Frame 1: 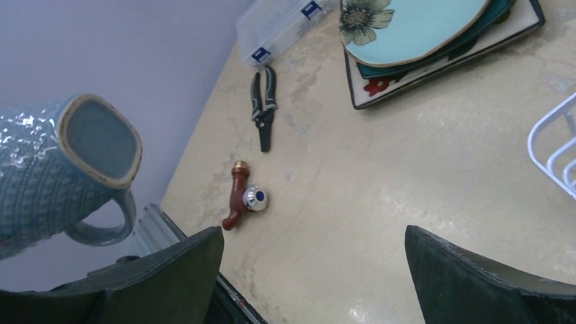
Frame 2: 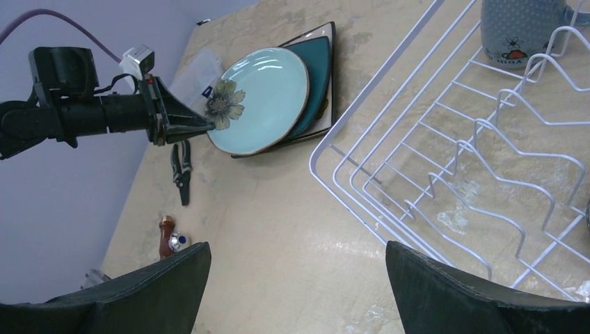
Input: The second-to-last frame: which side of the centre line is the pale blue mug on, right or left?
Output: Left.
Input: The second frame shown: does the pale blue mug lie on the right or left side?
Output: Right.
